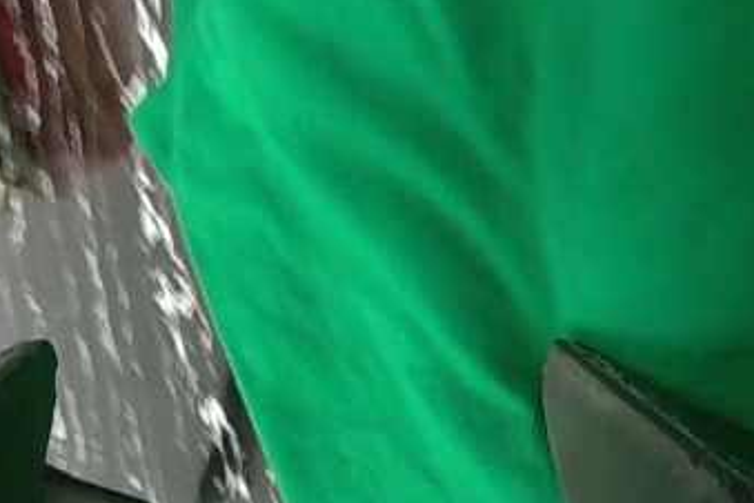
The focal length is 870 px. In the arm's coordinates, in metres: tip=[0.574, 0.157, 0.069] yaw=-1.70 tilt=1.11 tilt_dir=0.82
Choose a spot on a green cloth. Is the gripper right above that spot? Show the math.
Green cloth: at (592, 21)
Going straight down, the gripper lands at: (446, 319)
Gap right in the image ~ 0.026 m
Gap up in the image ~ 0.056 m
Image right, in the arm's axes = (cos(yaw), sin(yaw)) = (cos(-1.70), sin(-1.70)) = (-0.129, -0.992)
Image up, in the arm's axes = (-sin(yaw), cos(yaw)) = (0.992, -0.129)
Move = gap right * image right + gap up * image up = 0.026 * (-0.129, -0.992) + 0.056 * (0.992, -0.129) = (0.052, -0.033) m
Target = tip + move = (0.574, 0.157) + (0.052, -0.033) = (0.626, 0.124) m
Distance to move = sqrt(0.052**2 + (-0.033)**2) = 0.062 m
Lined up (within 0.02 m)? 0.062 >= 0.02, so no
